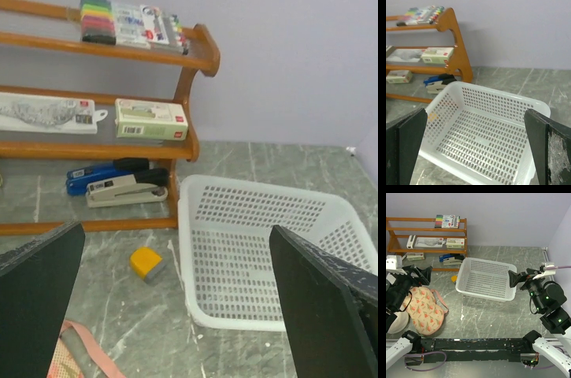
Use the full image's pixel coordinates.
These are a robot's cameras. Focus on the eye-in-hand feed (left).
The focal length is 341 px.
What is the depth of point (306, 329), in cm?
10.3
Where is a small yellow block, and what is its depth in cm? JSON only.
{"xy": [146, 264], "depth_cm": 54.9}
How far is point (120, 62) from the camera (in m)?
0.64
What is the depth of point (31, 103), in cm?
51.8
